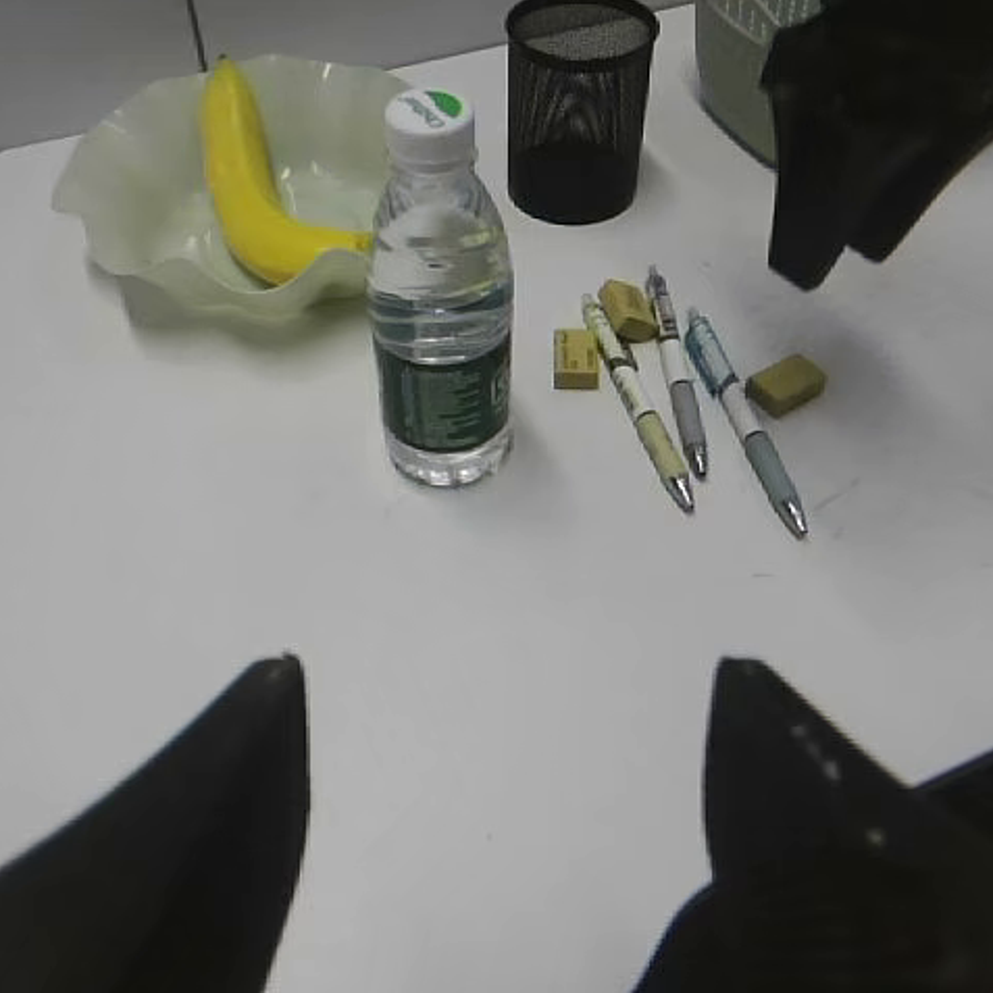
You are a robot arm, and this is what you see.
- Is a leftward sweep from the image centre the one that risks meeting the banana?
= yes
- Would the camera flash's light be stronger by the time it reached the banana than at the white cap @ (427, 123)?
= no
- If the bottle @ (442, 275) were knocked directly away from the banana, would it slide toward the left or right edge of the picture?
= right
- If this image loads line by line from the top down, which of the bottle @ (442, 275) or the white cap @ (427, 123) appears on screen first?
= the white cap
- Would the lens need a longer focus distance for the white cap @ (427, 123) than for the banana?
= no
